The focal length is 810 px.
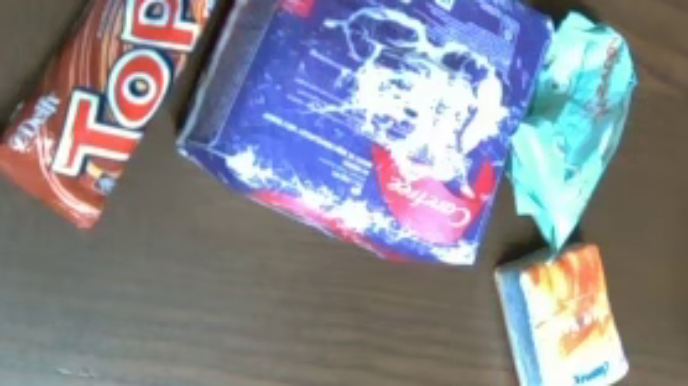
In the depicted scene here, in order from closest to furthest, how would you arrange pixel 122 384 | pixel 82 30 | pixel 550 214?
pixel 82 30 → pixel 122 384 → pixel 550 214

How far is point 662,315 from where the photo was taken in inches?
17.92

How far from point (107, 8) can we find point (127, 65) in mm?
24

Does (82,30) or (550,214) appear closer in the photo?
(82,30)

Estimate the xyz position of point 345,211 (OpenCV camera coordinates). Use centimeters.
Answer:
(0.1, 0.8, 32.5)

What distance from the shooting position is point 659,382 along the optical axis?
0.457 meters

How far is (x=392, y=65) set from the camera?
1.054 feet

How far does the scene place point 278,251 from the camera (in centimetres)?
37.0

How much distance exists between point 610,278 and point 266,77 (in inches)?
9.45

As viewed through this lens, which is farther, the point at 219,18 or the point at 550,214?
the point at 550,214

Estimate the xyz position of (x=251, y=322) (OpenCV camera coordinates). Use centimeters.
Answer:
(-4.1, 5.9, 36.6)

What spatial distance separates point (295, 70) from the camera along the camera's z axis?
310 mm

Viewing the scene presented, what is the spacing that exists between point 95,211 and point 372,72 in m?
0.124

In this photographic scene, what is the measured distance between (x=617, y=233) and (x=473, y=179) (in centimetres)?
14.3

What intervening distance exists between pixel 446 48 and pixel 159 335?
0.172m

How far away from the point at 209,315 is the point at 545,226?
16.4 cm

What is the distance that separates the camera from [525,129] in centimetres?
36.0

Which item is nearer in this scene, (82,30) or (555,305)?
(82,30)

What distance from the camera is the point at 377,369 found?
0.389m

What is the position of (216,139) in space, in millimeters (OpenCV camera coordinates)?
(-47, -20, 306)

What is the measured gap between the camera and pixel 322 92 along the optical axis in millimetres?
314

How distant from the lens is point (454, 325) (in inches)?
15.93

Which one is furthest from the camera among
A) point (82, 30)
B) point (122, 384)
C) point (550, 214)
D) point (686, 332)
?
point (686, 332)
